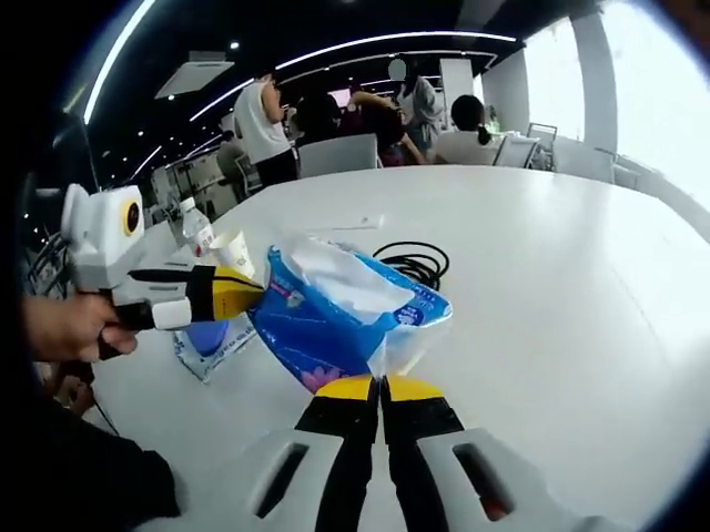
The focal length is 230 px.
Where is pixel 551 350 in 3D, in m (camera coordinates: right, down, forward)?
(0.200, 0.090, 0.196)

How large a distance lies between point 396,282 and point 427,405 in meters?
0.08

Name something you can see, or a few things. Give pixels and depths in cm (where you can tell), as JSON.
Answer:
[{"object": "coiled black cable", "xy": [417, 264]}, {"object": "tissue pack", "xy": [333, 316], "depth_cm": 12.8}, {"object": "flat blue packet", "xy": [211, 339], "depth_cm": 26.4}, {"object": "water bottle", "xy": [198, 226]}, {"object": "paper cup", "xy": [229, 253], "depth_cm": 36.2}]

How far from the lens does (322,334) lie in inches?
5.19

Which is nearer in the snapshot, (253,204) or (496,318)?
(496,318)

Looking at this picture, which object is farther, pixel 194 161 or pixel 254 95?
pixel 194 161

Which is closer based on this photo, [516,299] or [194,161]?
[516,299]

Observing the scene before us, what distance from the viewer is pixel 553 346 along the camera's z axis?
0.20 metres

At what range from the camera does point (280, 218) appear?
2.071 feet

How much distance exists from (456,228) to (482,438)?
1.416 ft

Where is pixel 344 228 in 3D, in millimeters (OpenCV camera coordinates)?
(-63, -91, 504)

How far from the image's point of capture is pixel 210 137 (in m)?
3.78

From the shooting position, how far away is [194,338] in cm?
26.7

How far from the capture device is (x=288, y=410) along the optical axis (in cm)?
19.2

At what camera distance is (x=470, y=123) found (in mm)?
1184

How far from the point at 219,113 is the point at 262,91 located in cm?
412.1

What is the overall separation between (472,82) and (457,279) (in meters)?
5.52

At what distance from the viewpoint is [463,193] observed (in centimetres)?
60.5
